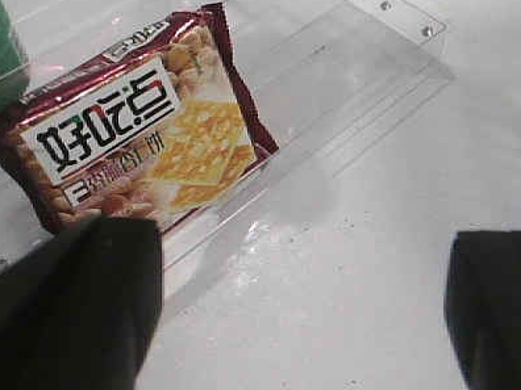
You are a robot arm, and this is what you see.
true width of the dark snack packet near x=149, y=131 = 13.6cm.
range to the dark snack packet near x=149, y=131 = 36.0cm.
